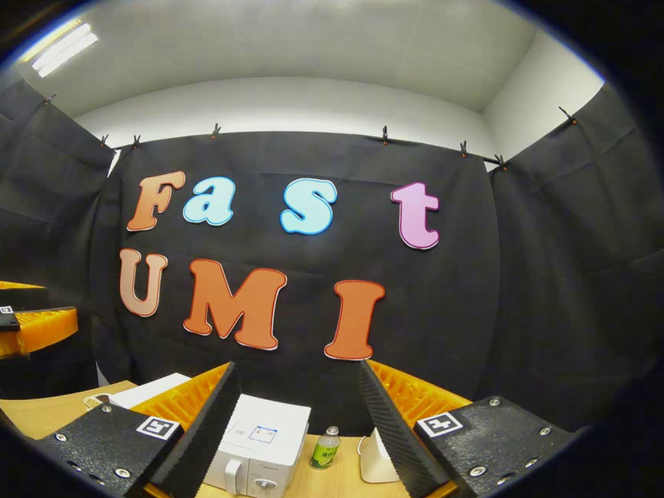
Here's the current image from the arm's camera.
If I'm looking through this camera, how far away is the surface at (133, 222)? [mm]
around 760 mm
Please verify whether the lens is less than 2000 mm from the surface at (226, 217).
yep
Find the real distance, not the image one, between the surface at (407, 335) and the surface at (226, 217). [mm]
around 756 mm
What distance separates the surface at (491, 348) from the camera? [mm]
around 686 mm
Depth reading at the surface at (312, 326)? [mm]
around 716 mm
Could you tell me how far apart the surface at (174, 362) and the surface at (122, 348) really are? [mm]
around 247 mm
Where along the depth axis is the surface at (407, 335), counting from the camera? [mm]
around 711 mm
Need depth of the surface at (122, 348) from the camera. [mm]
around 620 mm
